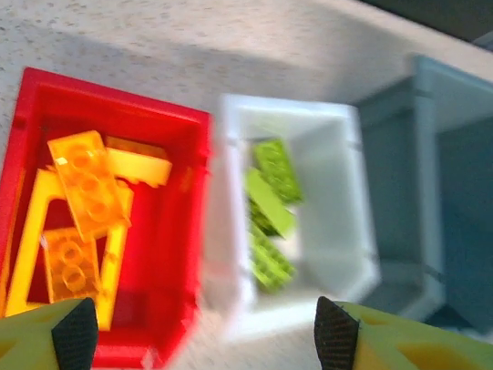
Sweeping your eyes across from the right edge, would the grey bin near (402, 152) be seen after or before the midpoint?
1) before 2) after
1) before

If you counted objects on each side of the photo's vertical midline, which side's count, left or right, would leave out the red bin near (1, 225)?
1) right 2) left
1) right

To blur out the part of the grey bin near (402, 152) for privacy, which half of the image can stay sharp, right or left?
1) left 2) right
1) left

